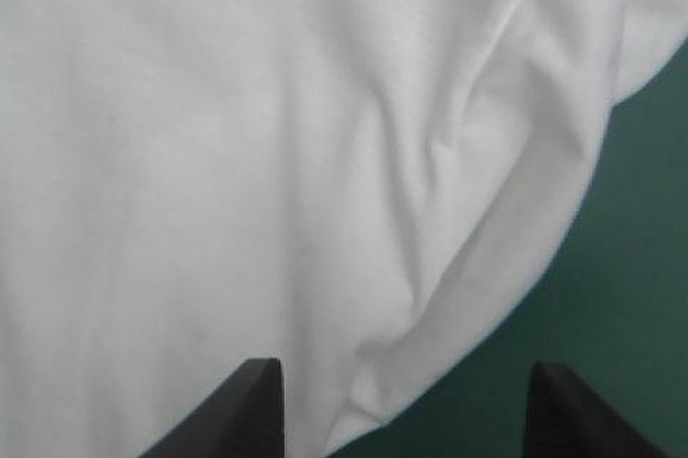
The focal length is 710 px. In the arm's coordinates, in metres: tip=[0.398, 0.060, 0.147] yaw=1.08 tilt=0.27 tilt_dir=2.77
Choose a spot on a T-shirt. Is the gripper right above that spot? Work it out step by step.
T-shirt: at (300, 139)
Going straight down, the gripper lands at: (408, 324)
Offset right in the image ≈ -0.029 m
Offset up in the image ≈ 0.048 m
Image right, in the arm's axes = (cos(yaw), sin(yaw)) = (cos(1.08), sin(1.08)) = (0.471, 0.882)
Image up, in the arm's axes = (-sin(yaw), cos(yaw)) = (-0.882, 0.471)
Move = offset right · image right + offset up · image up = -0.029 · (0.471, 0.882) + 0.048 · (-0.882, 0.471) = (-0.056, -0.003) m
New position = tip + move = (0.398, 0.060) + (-0.056, -0.003) = (0.342, 0.057) m
Distance to move = √((-0.056)² + (-0.003)²) = 0.056 m
Lined up (within 0.02 m)? 0.056 ≥ 0.02, so no
